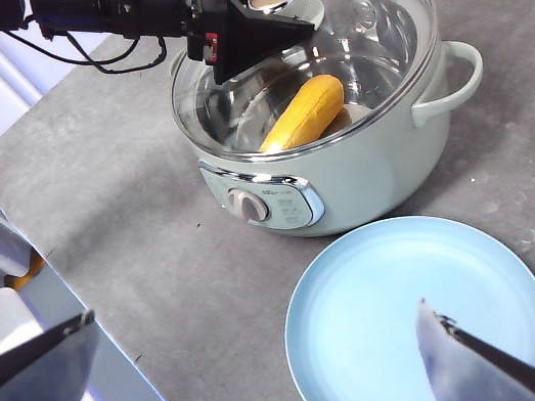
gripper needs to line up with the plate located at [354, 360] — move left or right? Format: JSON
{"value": "right"}
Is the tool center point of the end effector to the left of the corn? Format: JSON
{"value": true}
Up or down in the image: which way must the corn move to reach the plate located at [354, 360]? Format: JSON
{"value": "down"}
